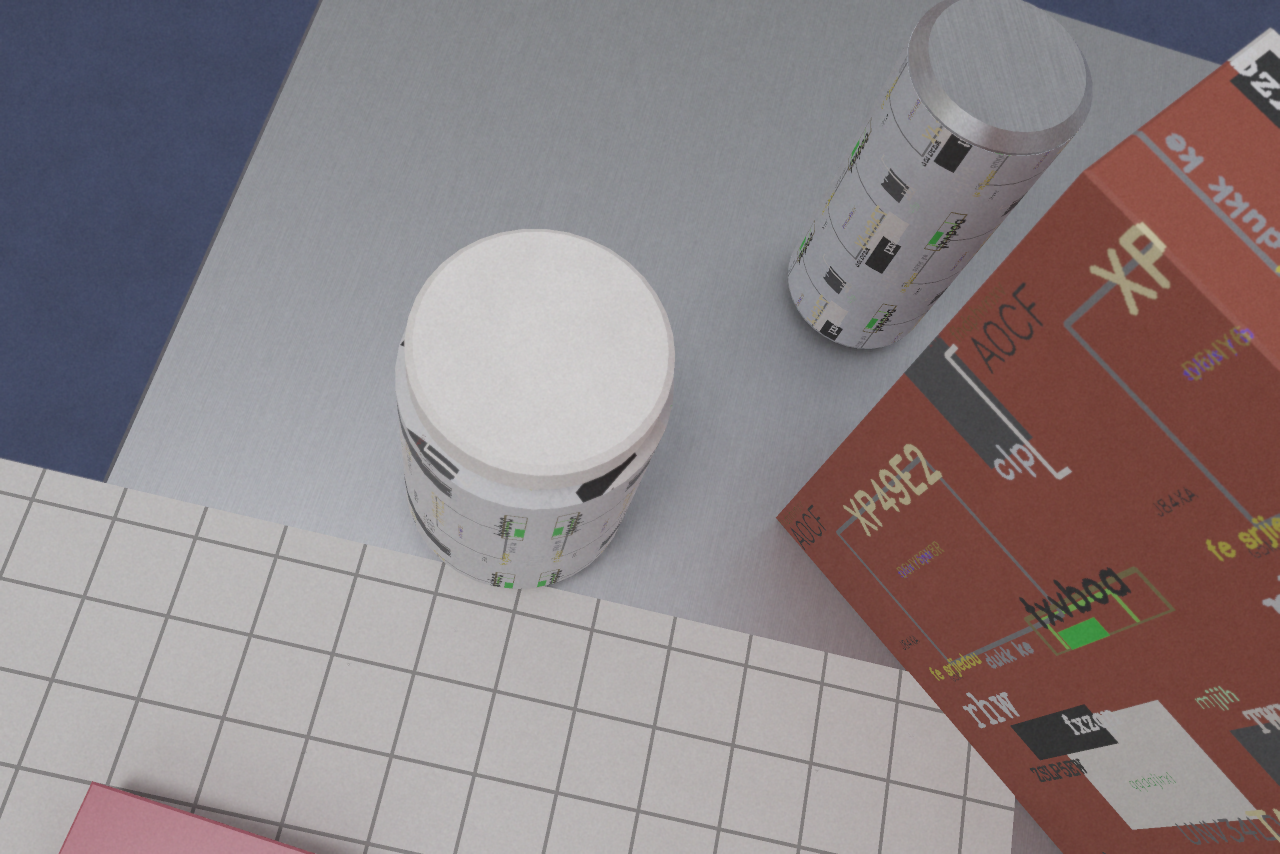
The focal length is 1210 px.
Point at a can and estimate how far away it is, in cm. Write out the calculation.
Pixel: (938, 166)
Endpoints: (866, 117), (997, 226)
Apparent span = √((997 - 866)² + (226 - 117)²) = 170 px
True span ≈ 5.1 cm
Distance = focal length × true span / apparent span = 1210 × 5.1 / 170 = 36.3 cm
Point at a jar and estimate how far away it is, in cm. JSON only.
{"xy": [530, 403], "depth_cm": 29.2}
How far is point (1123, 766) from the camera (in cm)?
32.4
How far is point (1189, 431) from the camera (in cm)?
23.0
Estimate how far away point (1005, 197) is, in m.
0.345
